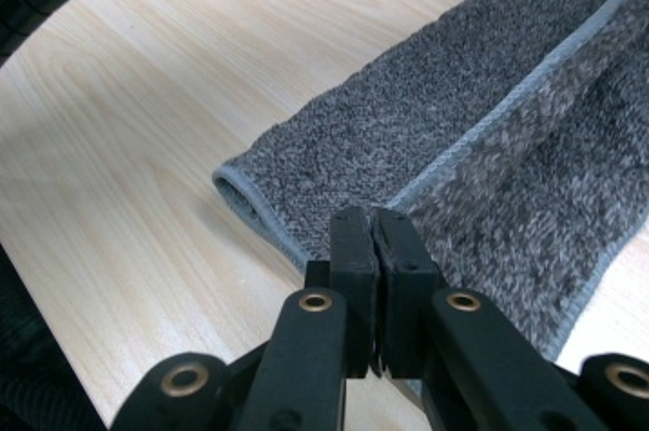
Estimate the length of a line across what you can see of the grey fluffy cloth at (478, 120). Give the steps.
Physical size ≈ 14.6 cm
Opposite edges: (380, 57), (639, 224)
Size in pixels = √((639 - 380)² + (224 - 57)²) = 308 px
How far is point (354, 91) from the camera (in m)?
0.204
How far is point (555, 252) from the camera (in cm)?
15.3
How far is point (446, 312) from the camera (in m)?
0.068
